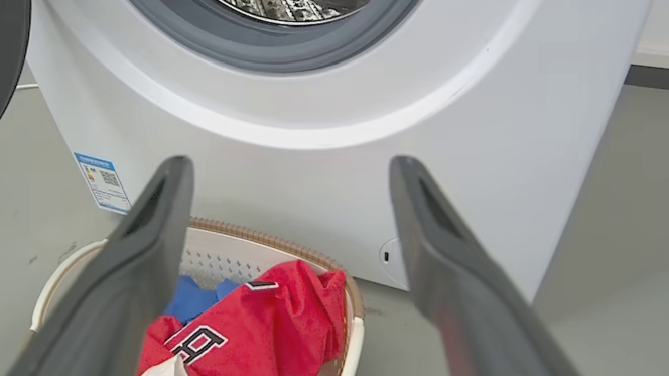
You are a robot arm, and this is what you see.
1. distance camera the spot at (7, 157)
Around 88.6 cm
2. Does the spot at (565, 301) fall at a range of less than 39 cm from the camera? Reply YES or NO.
NO
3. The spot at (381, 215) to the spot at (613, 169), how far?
Around 47.7 cm
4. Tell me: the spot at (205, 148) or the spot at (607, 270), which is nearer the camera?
The spot at (205, 148)
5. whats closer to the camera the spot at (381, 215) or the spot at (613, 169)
The spot at (381, 215)
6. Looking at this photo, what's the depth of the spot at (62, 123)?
Around 61.3 cm
